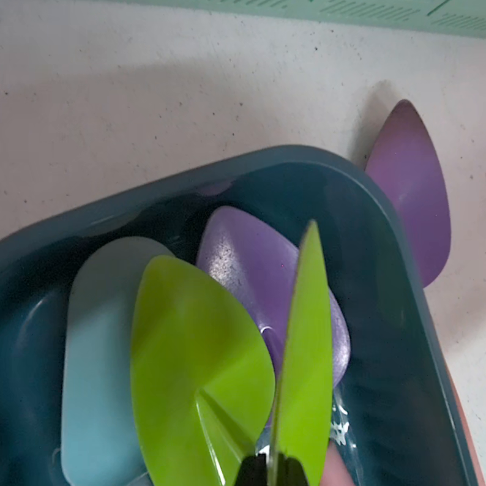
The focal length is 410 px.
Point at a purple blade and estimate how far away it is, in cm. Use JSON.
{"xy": [404, 167], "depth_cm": 22.8}
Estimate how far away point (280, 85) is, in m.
0.210
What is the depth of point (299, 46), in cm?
21.6
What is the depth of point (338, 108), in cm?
22.6
